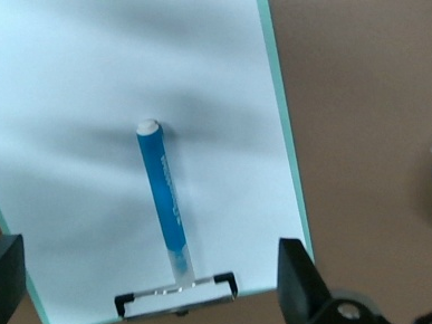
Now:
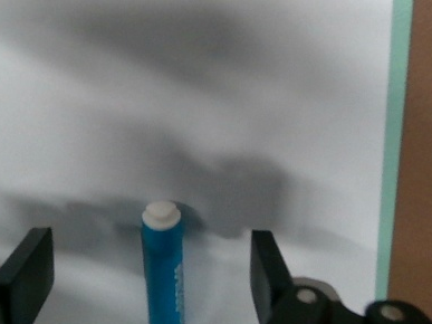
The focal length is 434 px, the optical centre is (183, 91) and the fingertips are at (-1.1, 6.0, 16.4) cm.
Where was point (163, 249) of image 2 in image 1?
[151, 146]
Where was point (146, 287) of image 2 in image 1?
[146, 171]
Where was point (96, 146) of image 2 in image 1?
[103, 93]
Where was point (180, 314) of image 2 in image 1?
[170, 187]
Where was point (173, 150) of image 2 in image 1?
[148, 89]
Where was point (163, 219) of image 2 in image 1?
[147, 129]
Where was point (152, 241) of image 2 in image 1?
[143, 143]
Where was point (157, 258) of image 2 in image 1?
[149, 152]
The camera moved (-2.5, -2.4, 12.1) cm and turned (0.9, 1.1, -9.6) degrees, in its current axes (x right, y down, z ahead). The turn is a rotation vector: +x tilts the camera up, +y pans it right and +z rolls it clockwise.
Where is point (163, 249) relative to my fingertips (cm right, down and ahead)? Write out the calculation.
Same point in image 1: (151, 146)
Lens distortion: small
Corrected for the turn = (151, 146) rotated by (-0.9, -1.1, 9.6) degrees = (133, 146)
Disparity in y = 146 - 249 = -103 px
Pixels from centre = 146 - 91 = 55 px
Depth = (focal length * move down - pixels from centre * move ahead) / disparity = (434 * (-2.4) - 55 * 12.1) / (-103) = (-1041.6 - 665.5) / (-103) = -1707.1 / (-103) = 16.6 cm
Right of the camera = (x - centre x) * depth / focal length = (163 - 183) * 16.6 / 434 = -0.8 cm
Down from the camera = (y - centre y) * depth / focal length = (249 - 91) * 16.6 / 434 = 6.0 cm
Offset = (right, down, depth) - fingertips = (-0.8, 6.0, 16.6) - (-1.1, 6.0, 16.4) = (0.3, 0.0, 0.2) cm
Between the fingers? yes
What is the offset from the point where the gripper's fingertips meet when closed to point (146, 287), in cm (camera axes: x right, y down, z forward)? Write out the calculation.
Same point in image 1: (146, 171)
Lens distortion: small
Corrected for the turn = (146, 171) rotated by (-0.9, -1.1, 9.6) degrees = (124, 170)
Disparity in y = 170 - 287 = -117 px
Pixels from centre = 170 - 91 = 79 px
Depth = (focal length * move down - pixels from centre * move ahead) / disparity = (434 * (-2.4) - 79 * 12.1) / (-117) = (-1041.6 - 955.9) / (-117) = -1997.5 / (-117) = 17.1 cm
Right of the camera = (x - centre x) * depth / focal length = (146 - 183) * 17.1 / 434 = -1.5 cm
Down from the camera = (y - centre y) * depth / focal length = (287 - 91) * 17.1 / 434 = 7.7 cm
Offset = (right, down, depth) - fingertips = (-1.5, 7.7, 17.1) - (-1.1, 6.0, 16.4) = (-0.4, 1.7, 0.7) cm
Between the fingers? no
